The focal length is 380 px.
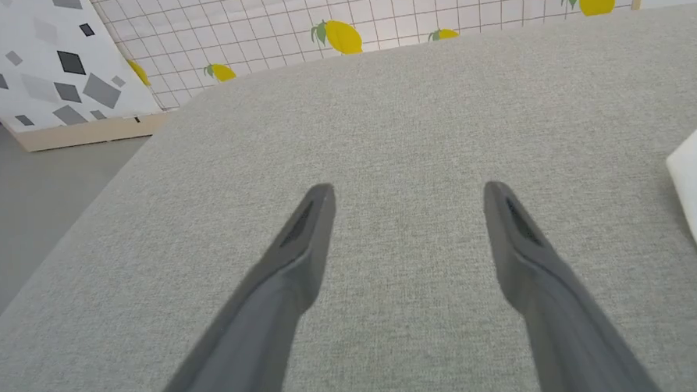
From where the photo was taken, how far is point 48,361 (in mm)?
226

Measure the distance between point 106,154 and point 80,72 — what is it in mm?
234

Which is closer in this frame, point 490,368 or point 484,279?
point 490,368

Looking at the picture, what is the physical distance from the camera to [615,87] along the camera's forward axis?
0.243 metres

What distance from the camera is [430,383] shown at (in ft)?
0.513

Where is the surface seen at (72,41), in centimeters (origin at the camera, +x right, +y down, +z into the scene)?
(-68.1, -38.2, 96.9)

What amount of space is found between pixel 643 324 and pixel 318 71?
0.355 m

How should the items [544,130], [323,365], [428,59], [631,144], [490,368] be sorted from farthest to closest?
[428,59]
[544,130]
[631,144]
[323,365]
[490,368]

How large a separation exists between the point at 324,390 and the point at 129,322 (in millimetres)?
124

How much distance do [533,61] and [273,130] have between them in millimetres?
229

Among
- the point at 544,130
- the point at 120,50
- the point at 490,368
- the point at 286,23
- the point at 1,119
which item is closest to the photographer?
the point at 490,368

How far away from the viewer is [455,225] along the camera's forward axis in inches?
7.94

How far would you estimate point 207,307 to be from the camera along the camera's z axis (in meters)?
0.216

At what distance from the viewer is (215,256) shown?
23.9 cm

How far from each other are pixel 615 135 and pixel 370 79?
214mm

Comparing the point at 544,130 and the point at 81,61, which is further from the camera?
the point at 81,61

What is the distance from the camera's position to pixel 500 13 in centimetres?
77.6

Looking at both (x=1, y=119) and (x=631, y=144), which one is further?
(x=1, y=119)

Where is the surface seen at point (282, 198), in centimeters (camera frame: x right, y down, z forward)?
(-4.3, 0.1, 25.8)

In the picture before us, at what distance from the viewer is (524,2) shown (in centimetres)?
75.3

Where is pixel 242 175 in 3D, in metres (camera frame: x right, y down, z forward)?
(-0.078, -0.016, 0.291)

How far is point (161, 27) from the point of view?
91.4 centimetres

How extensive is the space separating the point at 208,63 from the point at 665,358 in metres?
1.031
